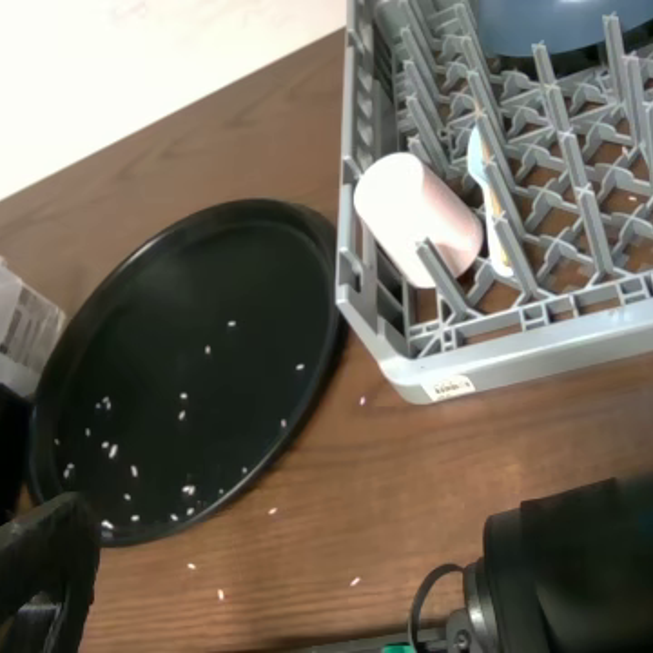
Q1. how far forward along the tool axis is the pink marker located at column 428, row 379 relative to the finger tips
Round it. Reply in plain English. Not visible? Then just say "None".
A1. None

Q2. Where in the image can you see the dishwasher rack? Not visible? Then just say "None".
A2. column 643, row 323

